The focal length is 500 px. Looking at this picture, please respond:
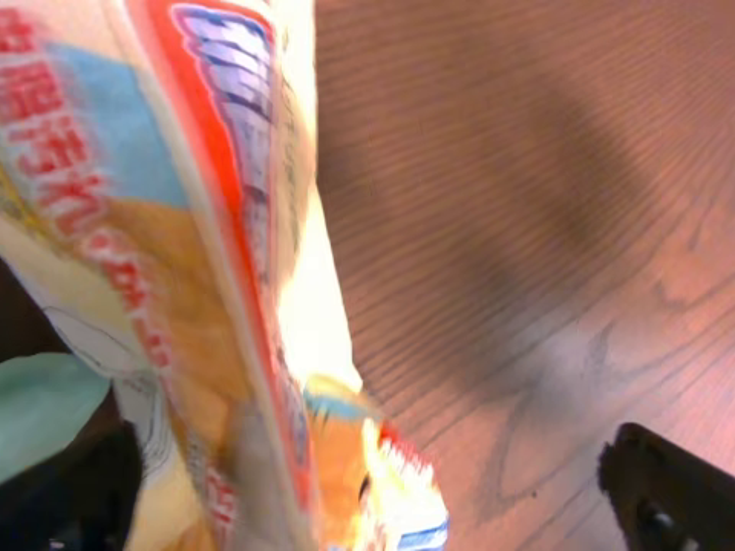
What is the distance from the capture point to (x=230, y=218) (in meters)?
0.086

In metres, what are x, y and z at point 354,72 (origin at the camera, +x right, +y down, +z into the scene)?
(-0.005, -0.071, 0.175)

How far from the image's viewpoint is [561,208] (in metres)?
0.244

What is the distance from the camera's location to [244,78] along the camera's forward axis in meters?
0.089

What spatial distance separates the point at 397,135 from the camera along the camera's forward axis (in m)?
0.186

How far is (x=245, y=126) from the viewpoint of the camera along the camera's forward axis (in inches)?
3.49

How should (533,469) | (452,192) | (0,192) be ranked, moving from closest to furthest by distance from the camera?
(0,192) < (452,192) < (533,469)

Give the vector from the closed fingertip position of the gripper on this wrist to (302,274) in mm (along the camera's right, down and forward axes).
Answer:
(-21, -34, 68)

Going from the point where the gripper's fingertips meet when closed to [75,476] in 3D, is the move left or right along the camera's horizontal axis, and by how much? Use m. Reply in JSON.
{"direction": "left", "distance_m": 0.046}

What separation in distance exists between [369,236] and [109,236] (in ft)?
0.347

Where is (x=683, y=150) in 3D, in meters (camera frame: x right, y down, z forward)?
(0.202, -0.080, 0.313)

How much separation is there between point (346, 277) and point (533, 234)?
0.104 meters

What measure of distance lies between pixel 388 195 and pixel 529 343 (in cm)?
10.5

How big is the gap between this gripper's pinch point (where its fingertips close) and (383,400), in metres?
0.094

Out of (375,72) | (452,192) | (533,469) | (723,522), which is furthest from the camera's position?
(533,469)

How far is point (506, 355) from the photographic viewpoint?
0.225 m

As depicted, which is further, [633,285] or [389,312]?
[633,285]

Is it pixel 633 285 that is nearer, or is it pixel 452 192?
pixel 452 192

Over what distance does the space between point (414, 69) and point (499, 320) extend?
0.366 feet

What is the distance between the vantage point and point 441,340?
0.664ft

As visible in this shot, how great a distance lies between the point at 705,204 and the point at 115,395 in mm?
368

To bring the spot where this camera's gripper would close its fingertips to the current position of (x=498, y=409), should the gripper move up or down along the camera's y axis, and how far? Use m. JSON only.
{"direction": "down", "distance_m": 0.026}

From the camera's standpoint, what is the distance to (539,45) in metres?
0.230

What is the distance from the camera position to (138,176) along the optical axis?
8.2cm

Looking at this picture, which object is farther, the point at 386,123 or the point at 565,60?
the point at 565,60

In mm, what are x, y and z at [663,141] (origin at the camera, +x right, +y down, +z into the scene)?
(180, -82, 299)

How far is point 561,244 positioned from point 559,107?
0.217 feet
